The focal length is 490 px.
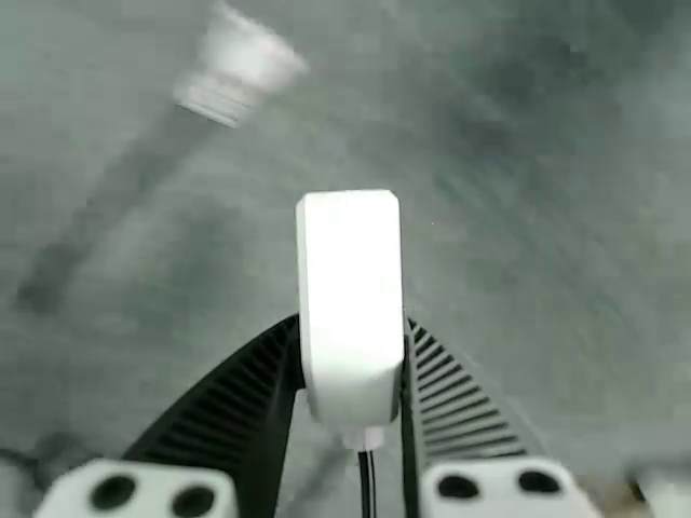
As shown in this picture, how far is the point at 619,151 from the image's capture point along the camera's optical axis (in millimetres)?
186

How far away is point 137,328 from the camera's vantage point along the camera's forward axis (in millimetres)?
230

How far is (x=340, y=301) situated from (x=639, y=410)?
196 mm

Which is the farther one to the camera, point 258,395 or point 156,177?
point 156,177

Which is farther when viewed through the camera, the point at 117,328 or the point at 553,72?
the point at 117,328

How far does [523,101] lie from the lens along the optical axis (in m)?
0.18

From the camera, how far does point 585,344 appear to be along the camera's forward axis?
0.22m

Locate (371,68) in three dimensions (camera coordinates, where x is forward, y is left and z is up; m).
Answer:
(0.182, -0.010, 0.071)

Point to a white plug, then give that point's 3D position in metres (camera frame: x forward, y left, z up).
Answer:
[348, 271], at (0.109, -0.001, -0.002)

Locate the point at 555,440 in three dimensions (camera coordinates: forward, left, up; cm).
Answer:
(24.2, -10.4, -8.9)

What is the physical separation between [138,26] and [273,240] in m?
0.10

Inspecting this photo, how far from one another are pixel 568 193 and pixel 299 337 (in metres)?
0.13

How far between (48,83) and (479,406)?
20.3 cm

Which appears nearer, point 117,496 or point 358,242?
point 117,496

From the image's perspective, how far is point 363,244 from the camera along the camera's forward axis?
0.355 feet

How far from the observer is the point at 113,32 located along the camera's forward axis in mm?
187

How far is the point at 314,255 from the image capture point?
0.11 meters

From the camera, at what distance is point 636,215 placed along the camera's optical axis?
0.20 m
